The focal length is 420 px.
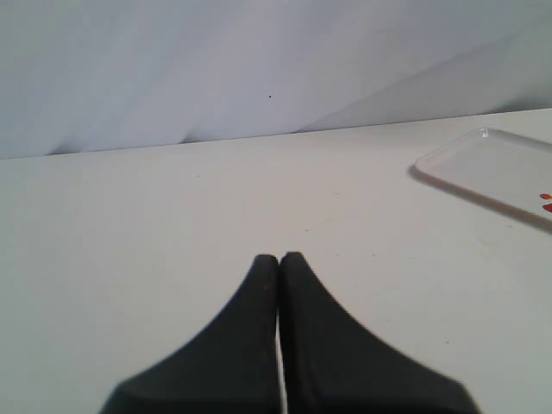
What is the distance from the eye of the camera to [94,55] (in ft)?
1.871

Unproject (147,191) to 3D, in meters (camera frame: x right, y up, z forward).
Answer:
(-0.162, -0.004, 0.546)

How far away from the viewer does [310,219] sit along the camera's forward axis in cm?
46.5

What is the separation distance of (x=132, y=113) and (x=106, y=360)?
15.51 inches

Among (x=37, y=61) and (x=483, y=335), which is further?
(x=37, y=61)

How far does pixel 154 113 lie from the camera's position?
630 mm

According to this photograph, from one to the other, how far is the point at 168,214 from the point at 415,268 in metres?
0.276

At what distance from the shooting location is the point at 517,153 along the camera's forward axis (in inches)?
22.03

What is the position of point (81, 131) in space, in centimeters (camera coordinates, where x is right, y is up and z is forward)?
(-28.7, 8.4, 63.6)

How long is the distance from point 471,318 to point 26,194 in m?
0.538

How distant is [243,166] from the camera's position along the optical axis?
58.9cm

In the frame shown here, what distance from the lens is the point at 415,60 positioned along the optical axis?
0.627 m

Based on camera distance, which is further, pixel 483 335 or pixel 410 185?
pixel 410 185

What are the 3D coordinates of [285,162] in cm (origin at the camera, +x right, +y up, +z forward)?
(1.6, 3.5, 58.7)

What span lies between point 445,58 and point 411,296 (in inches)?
16.33

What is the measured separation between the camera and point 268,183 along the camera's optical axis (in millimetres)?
541

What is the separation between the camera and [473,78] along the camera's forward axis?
0.654m

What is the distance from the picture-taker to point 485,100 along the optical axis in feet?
2.227

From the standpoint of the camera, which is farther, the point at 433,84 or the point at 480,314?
the point at 433,84

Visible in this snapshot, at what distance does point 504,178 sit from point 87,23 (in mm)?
550

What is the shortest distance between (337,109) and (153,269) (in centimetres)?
38.5
